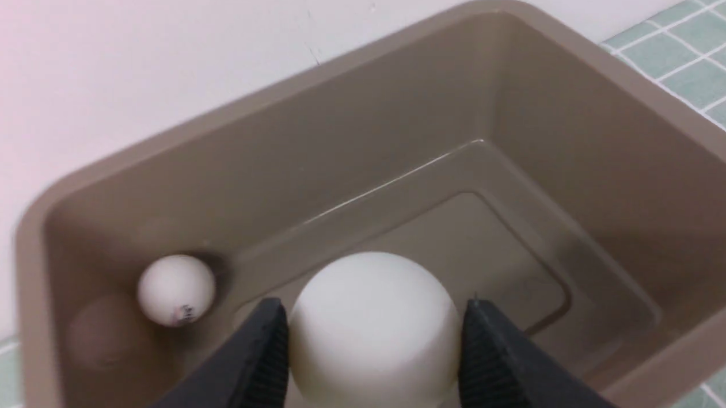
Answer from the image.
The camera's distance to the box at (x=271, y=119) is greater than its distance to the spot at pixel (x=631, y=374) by 10.8 cm.
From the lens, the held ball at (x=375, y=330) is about 10.5 cm away.
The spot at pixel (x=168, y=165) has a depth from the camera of 28.3 cm.
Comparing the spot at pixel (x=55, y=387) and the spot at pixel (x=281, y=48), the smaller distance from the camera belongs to the spot at pixel (x=55, y=387).
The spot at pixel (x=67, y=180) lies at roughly 27.2 cm from the camera.
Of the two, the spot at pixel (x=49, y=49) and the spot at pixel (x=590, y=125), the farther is the spot at pixel (x=590, y=125).
